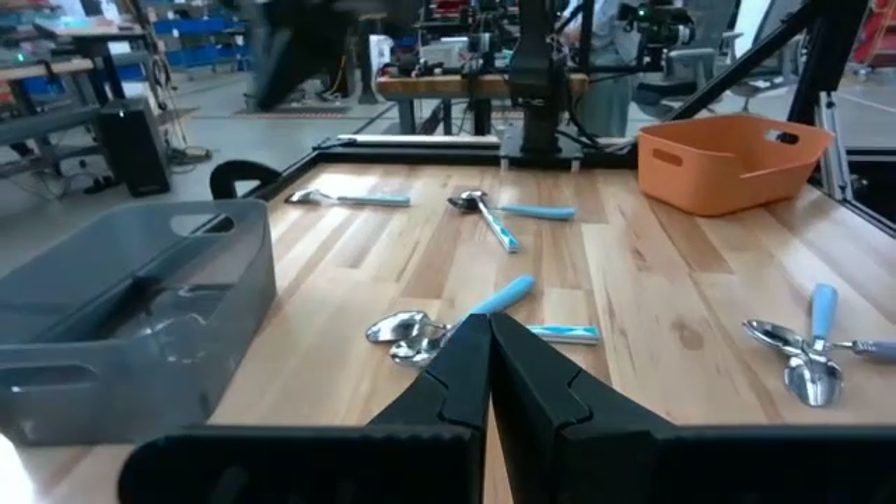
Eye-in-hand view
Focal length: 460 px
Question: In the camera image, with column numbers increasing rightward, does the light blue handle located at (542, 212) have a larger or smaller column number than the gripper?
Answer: Larger

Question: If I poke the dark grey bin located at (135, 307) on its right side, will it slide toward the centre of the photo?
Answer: No

